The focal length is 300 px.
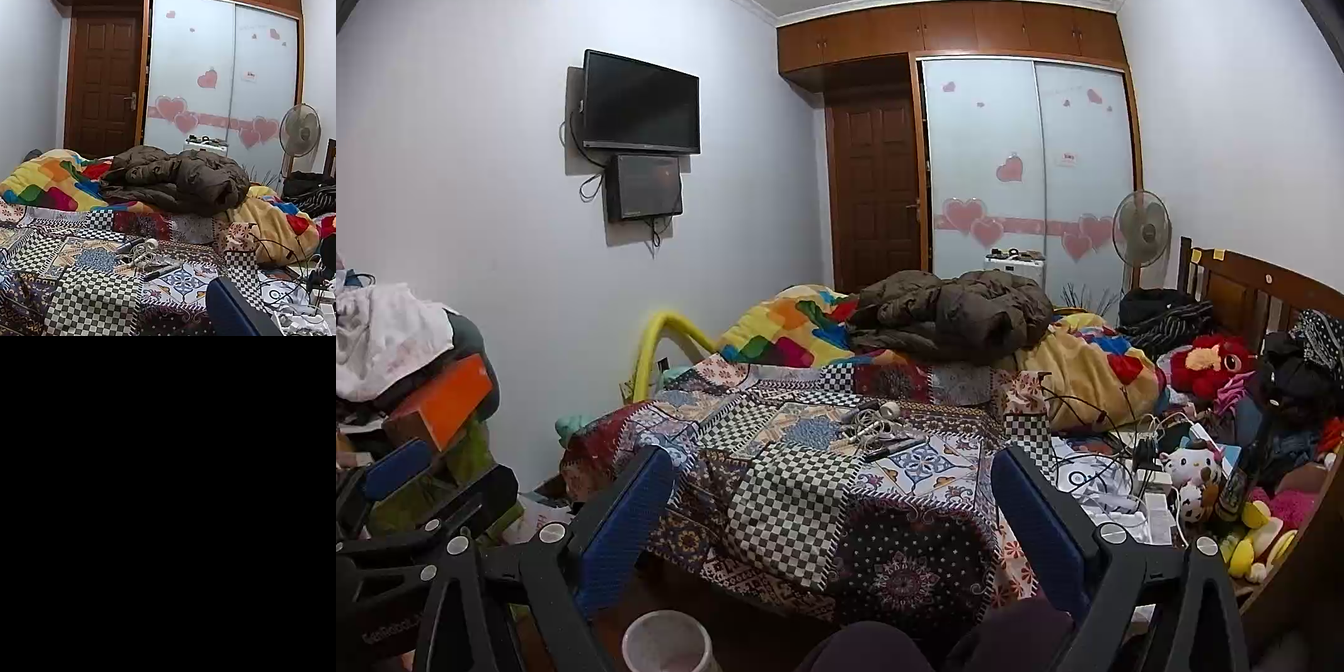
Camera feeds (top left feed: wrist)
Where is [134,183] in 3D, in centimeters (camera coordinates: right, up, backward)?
(-13.0, -5.8, -113.4)

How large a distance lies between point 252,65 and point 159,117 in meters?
1.030

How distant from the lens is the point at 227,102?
104.53 inches

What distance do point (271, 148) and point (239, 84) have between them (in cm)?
66.9

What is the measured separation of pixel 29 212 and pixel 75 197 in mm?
194

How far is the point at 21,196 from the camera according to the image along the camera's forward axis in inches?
41.70

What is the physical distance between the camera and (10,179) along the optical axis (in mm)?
1116

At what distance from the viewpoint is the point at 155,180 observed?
3.499 feet

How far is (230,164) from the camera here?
4.285 ft

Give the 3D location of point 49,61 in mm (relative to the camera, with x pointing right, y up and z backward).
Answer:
(-1169, 1141, -2762)

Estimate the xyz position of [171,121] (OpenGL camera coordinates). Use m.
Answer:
(0.042, 0.420, -2.661)

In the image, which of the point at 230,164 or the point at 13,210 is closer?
the point at 13,210

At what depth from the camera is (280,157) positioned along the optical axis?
2.775m

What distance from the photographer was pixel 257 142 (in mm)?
2740

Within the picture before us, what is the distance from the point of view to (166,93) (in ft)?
8.584

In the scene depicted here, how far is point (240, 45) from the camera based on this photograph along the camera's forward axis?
2.562 m

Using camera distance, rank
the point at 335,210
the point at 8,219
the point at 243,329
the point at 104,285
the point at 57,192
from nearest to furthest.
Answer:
the point at 243,329 < the point at 104,285 < the point at 8,219 < the point at 57,192 < the point at 335,210

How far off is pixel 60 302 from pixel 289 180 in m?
1.611

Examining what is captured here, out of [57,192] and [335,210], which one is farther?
[335,210]

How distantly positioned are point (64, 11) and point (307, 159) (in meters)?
2.988

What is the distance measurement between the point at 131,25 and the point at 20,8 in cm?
134.2

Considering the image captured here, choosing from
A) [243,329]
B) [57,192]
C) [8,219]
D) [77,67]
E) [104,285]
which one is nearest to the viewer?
[243,329]

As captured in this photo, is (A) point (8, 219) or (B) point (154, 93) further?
(B) point (154, 93)
